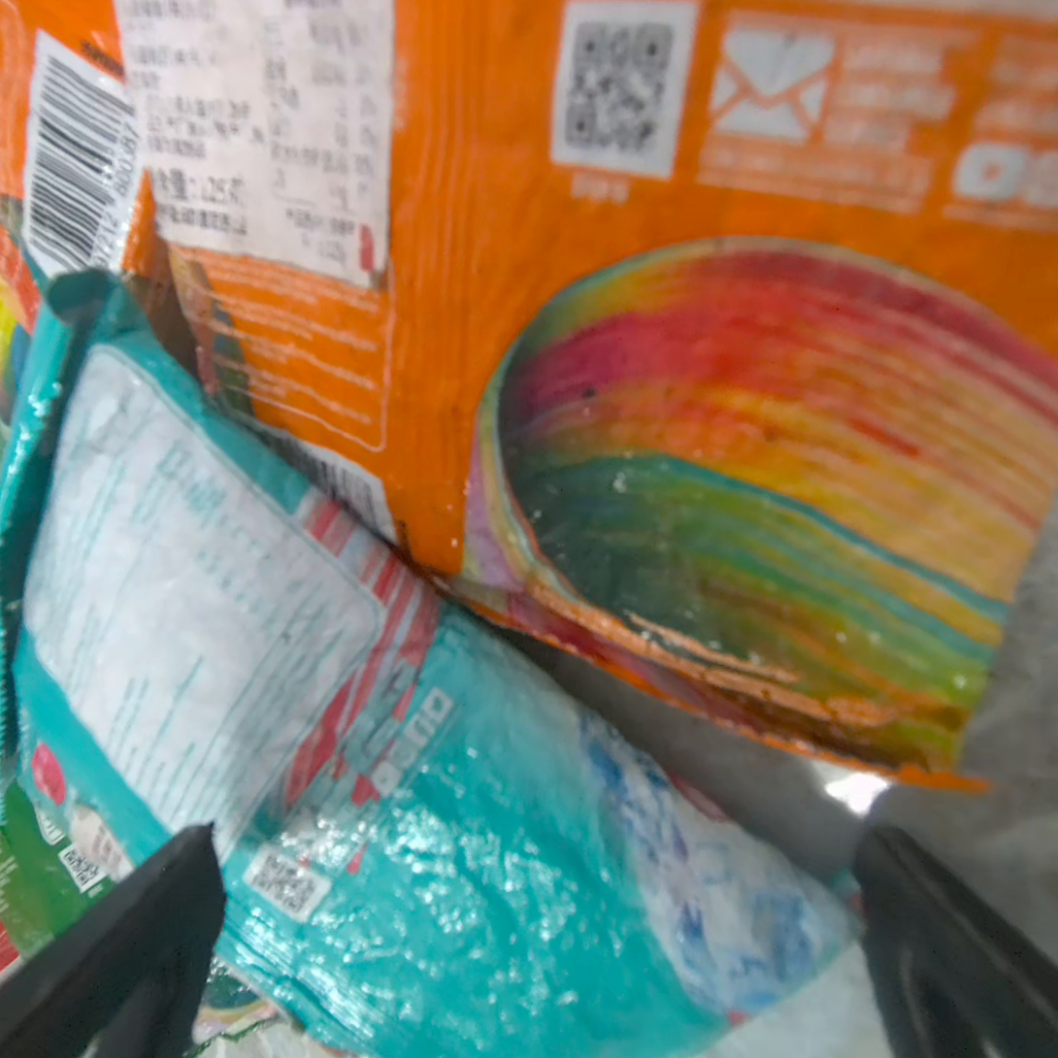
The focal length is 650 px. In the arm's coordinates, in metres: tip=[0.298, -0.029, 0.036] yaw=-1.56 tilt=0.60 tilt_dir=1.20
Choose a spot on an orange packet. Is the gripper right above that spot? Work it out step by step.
Orange packet: at (667, 213)
Going straight down, the gripper lands at: (533, 865)
Gap right in the picture ≈ 0.019 m
Gap up in the picture ≈ 0.081 m
Picture right, in the arm's axes = (cos(yaw), sin(yaw)) = (cos(-1.56), sin(-1.56)) = (0.011, -1.000)
Picture up, in the arm's axes = (-sin(yaw), cos(yaw)) = (1.000, 0.011)
Move = gap right * picture right + gap up * picture up = 0.019 * (0.011, -1.000) + 0.081 * (1.000, 0.011) = (0.081, -0.018) m
Goal = tip + move = (0.298, -0.029) + (0.081, -0.018) = (0.379, -0.047) m
Length of the move = sqrt(0.081^2 + (-0.018)^2) = 0.083 m
Lined up (within 0.02 m)? 0.083 >= 0.02, so no
